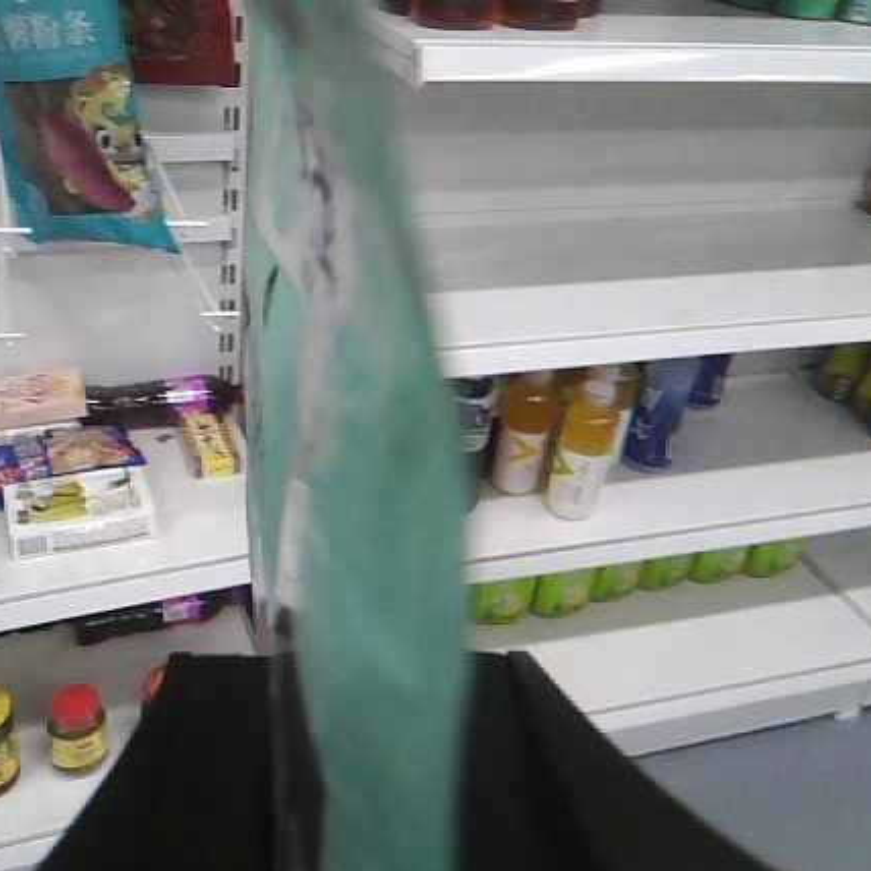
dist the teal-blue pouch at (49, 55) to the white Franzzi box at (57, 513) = 0.459 m
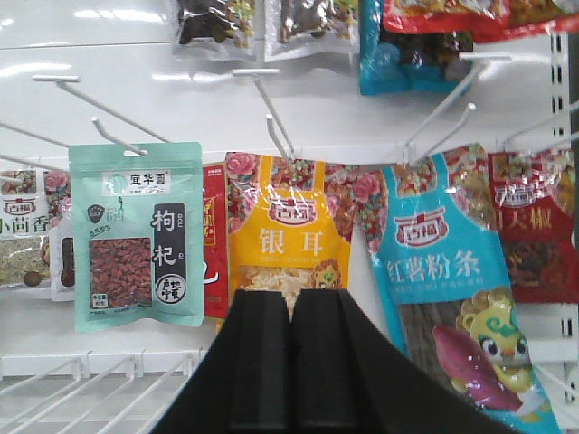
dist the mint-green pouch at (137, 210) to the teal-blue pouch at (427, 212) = 0.360 m
